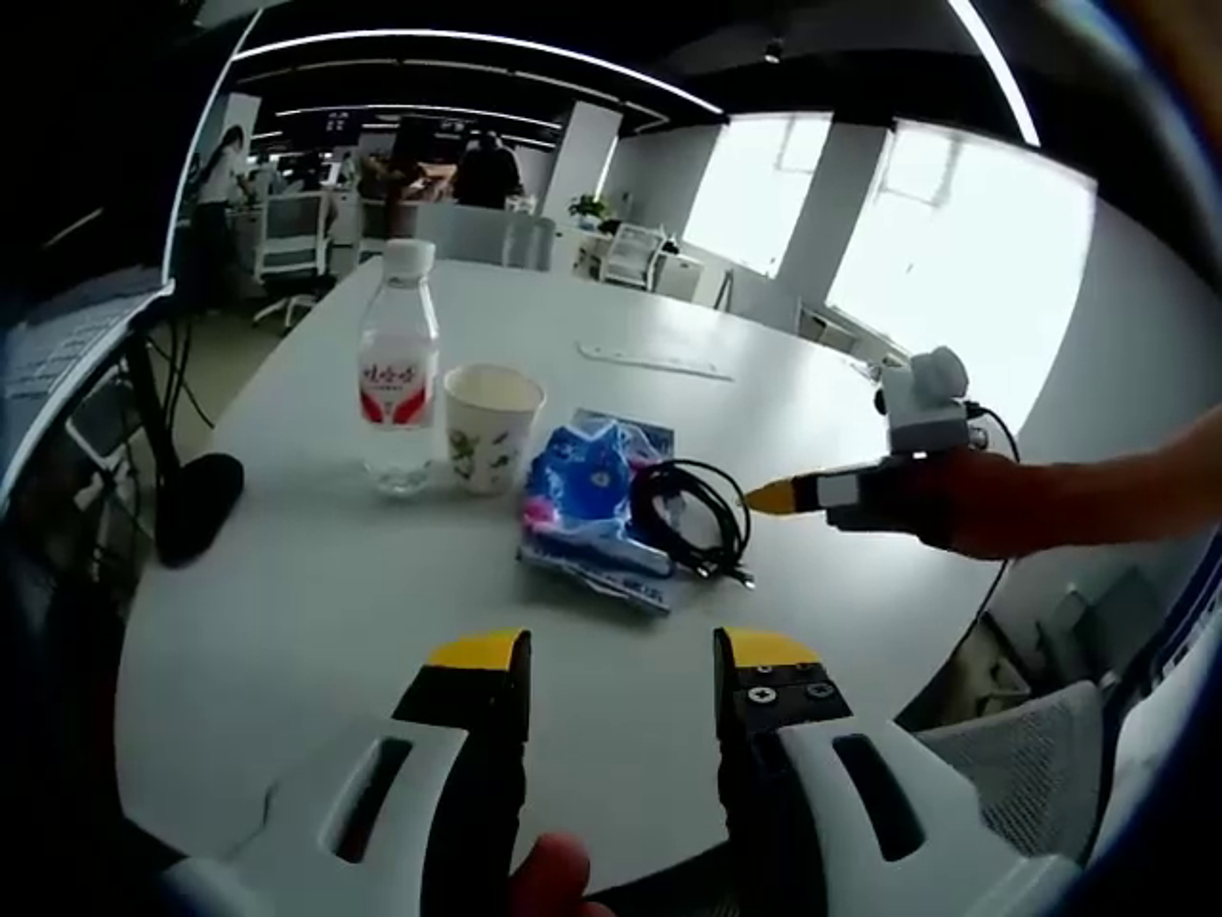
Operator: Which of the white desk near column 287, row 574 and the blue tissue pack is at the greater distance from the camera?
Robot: The blue tissue pack
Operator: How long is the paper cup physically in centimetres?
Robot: 9.8cm
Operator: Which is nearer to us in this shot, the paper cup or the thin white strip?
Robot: The paper cup
